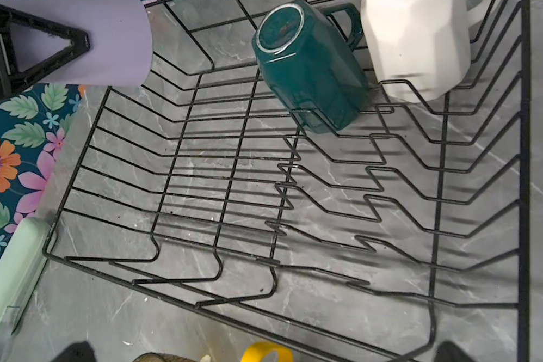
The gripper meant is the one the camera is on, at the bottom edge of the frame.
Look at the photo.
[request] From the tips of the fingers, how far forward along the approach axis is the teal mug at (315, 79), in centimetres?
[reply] 24.8 cm.
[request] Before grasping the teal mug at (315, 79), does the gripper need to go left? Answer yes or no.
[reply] No.
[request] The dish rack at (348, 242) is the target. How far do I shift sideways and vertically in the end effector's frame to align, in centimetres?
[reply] Right by 9.1 cm / down by 14.7 cm.
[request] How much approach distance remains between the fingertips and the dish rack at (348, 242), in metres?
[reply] 0.218 m.
